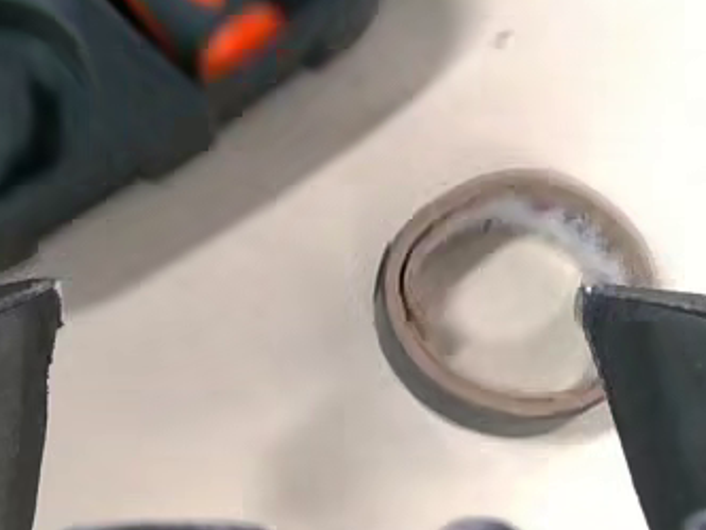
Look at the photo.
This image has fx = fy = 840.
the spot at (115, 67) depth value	17.2 cm
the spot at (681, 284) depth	17.8 cm
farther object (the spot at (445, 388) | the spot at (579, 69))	the spot at (579, 69)
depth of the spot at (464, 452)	16.3 cm
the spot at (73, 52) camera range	17.2 cm
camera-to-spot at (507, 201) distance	17.8 cm
